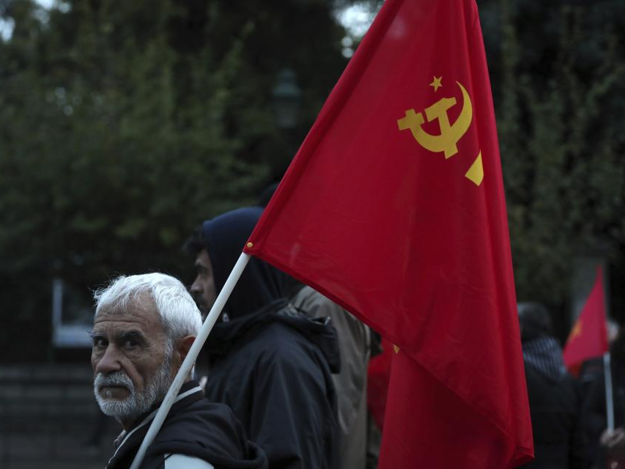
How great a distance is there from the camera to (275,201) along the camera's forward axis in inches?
120

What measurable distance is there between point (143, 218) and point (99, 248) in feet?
2.79

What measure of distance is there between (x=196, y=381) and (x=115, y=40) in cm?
1565

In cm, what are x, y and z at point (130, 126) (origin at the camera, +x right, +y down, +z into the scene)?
(-249, -148, 1475)

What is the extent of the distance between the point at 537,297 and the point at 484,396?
36.9 ft

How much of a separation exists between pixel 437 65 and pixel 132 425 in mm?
1359

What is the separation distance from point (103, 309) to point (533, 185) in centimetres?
1246

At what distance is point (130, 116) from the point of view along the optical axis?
15269mm

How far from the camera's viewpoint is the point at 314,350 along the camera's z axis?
3.62 metres

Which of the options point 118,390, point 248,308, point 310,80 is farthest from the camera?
point 310,80

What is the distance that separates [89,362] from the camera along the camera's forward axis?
15602 millimetres

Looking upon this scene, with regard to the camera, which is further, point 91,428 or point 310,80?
point 310,80

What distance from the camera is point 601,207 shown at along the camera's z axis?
1456 centimetres

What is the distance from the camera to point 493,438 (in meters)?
3.10

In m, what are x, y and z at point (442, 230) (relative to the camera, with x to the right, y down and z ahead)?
(0.38, -0.01, 3.09)

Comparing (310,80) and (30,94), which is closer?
(30,94)

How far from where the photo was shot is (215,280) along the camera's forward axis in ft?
12.4

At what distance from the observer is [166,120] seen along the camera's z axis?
1509cm

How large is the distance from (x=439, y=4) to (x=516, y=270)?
10.6 metres

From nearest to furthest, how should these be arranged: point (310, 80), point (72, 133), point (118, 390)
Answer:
point (118, 390)
point (72, 133)
point (310, 80)

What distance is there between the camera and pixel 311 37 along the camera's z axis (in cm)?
1948

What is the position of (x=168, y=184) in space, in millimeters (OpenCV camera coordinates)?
(-1992, -692, 14851)

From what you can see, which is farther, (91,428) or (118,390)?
(91,428)
